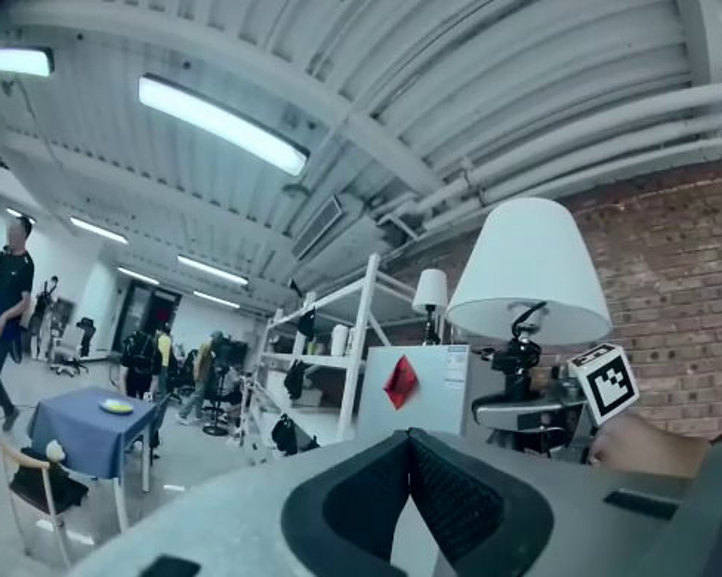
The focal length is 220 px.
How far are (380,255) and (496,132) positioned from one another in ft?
4.669

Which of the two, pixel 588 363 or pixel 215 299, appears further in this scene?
pixel 215 299

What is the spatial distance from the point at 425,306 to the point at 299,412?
1.352m

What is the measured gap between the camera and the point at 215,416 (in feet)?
11.205

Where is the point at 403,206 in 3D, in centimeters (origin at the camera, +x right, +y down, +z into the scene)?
(29.5, -60.9, 160.3)

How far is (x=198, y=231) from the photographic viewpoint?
3.198m

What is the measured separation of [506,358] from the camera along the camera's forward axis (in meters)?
0.240

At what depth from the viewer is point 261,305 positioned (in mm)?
5019

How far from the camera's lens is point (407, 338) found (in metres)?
1.672

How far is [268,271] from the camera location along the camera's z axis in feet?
13.838

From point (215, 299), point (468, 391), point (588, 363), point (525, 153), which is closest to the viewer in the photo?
point (588, 363)

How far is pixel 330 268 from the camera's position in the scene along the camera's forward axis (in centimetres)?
280.8

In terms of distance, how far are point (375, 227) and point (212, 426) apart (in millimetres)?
3940

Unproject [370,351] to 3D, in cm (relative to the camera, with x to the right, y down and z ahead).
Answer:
(3.9, 28.4, 98.6)

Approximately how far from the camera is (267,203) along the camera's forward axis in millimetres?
2410

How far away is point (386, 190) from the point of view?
1.917 meters

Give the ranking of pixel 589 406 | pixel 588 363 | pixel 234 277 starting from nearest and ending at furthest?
1. pixel 589 406
2. pixel 588 363
3. pixel 234 277

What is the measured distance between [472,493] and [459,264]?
5.393 ft

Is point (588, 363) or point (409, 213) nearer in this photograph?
point (588, 363)

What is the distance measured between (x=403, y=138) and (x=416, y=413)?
1.684 metres

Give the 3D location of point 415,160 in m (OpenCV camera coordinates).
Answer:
(0.357, -0.932, 1.500)

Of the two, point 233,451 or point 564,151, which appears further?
point 233,451

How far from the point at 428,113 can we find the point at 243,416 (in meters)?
3.917
